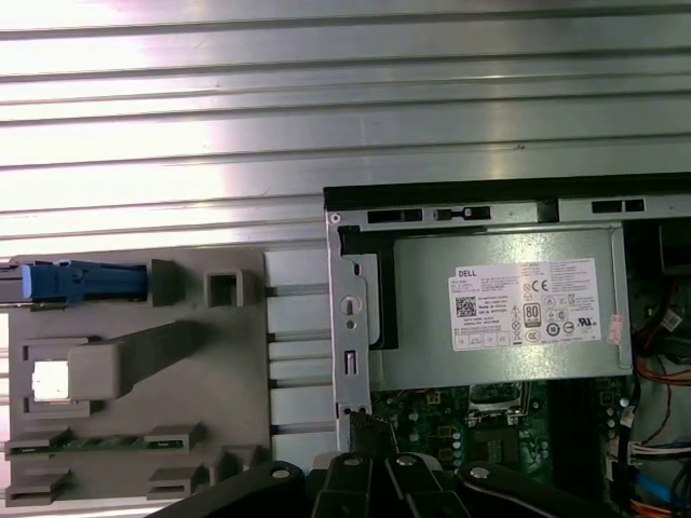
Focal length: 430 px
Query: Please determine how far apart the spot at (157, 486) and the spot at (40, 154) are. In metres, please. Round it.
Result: 0.30 m.
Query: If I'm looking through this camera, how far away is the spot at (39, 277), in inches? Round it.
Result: 8 in.
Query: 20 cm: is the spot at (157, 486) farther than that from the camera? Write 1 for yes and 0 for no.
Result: 1
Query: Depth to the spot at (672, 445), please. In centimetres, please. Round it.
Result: 33 cm.
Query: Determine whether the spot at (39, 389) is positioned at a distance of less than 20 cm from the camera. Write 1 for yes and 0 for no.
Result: 0
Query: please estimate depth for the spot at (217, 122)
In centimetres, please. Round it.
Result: 38 cm.
